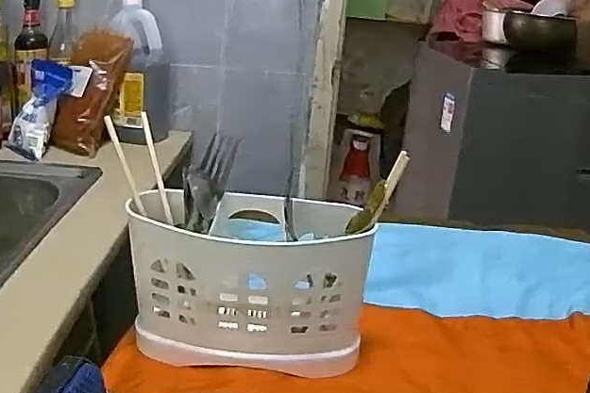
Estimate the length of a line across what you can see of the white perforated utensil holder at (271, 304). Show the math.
Physical span ≈ 17.5 cm
Edge pixels: (135, 280), (362, 292)
Span in the image = √((362 - 135)² + (292 - 280)²) = 227 px
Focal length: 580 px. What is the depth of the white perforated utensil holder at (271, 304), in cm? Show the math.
Depth = focal length · physical span / span in the image = 580 · 17.5 / 227 = 44.7 cm
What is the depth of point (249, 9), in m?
0.949
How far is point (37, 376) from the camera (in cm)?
39.9
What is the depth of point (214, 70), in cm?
98.5
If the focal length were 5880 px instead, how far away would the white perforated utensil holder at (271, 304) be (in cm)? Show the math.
Depth = focal length · physical span / span in the image = 5880 · 17.5 / 227 = 453.3 cm
